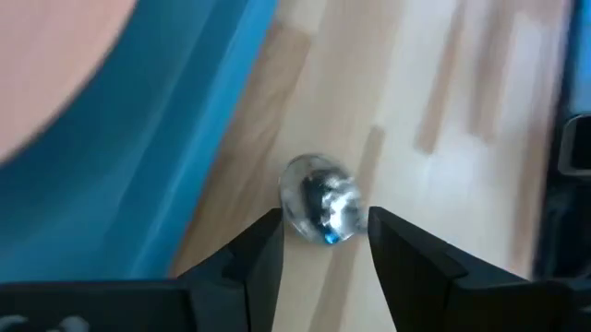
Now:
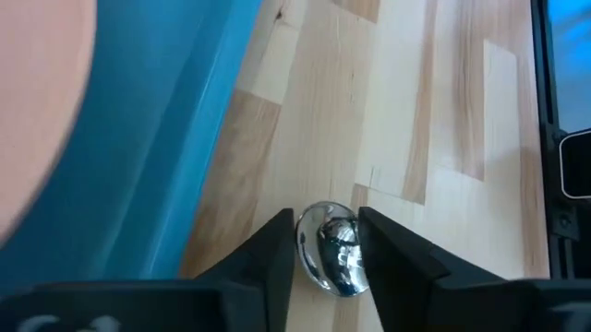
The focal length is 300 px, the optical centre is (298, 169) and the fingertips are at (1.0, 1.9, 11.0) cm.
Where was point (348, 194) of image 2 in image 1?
[365, 136]
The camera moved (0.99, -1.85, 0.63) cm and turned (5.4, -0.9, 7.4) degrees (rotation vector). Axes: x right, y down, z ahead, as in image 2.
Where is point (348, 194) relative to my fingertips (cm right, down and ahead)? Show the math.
Match in image 1: (365, 136)
Lens distortion: small
Without the rotation = (365, 136) rotated by (-5.4, 0.9, -7.4) degrees = (366, 156)
Disparity in y = 156 - 194 = -38 px
Pixels from centre = 156 - 169 = -13 px
Depth = (focal length × move down - pixels from centre × move ahead) / disparity = (300 × (-1.85) - (-13) × 0.63) / (-38) = (-555 - (-8.19)) / (-38) = -546.81 / (-38) = 14.4 cm
Right of the camera = (x - centre x) × depth / focal length = (348 - 298) × 14.4 / 300 = 2.4 cm
Down from the camera = (y - centre y) × depth / focal length = (194 - 169) × 14.4 / 300 = 1.2 cm
From the fingertips = (right, down, depth) - fingertips = (2.4, 1.2, 14.4) - (1.0, 1.9, 11.0) = (1.4, -0.7, 3.4) cm
If I closed now, would that point be between the fingertips? no
